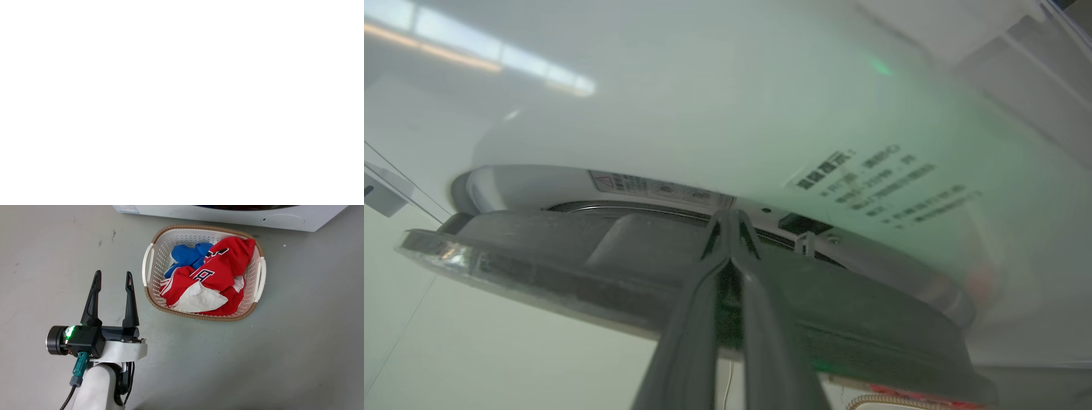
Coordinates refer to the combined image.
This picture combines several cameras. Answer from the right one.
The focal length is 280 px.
Say whether the point at x=489, y=395 is located less than 10 in from the camera that shot this. Yes or no? Answer: No
Say whether the point at x=621, y=392 is located less than 40 in from the camera that shot this. Yes or no? Answer: Yes
Say whether the point at x=510, y=371 is located less than 40 in from the camera that shot this. Yes or no? Answer: Yes
